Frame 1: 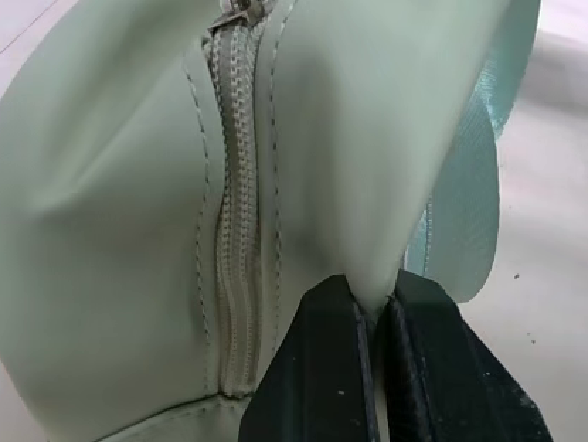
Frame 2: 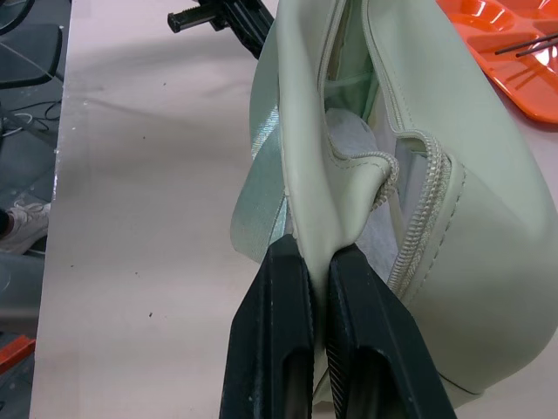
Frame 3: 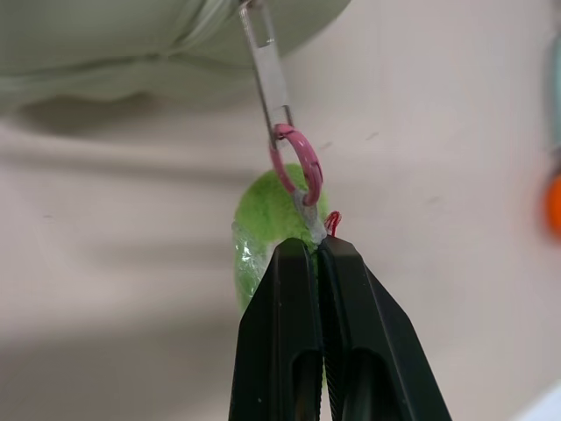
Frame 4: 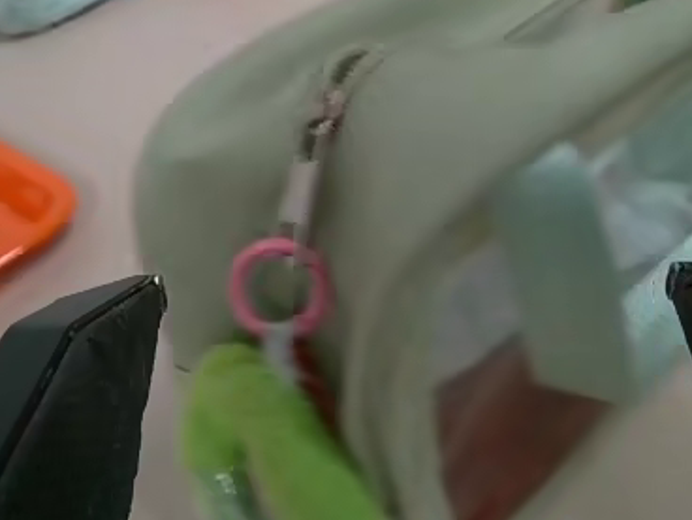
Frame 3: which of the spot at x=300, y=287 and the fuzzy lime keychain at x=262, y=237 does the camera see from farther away the fuzzy lime keychain at x=262, y=237
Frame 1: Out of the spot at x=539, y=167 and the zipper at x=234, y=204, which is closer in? the zipper at x=234, y=204
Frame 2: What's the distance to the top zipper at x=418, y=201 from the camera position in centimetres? about 9.1cm
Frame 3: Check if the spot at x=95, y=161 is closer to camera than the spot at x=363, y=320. no
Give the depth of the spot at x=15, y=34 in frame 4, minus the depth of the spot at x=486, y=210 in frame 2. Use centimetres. 51.0cm
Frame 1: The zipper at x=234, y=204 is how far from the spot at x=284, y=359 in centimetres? about 3.6cm
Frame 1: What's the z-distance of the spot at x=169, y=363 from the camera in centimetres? about 10.9cm
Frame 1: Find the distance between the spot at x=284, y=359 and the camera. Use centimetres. about 6.8cm
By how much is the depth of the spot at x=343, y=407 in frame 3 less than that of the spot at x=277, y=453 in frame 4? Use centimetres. 10.6cm
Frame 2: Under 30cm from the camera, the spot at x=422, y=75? yes
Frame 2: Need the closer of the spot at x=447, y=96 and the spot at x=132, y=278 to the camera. the spot at x=447, y=96
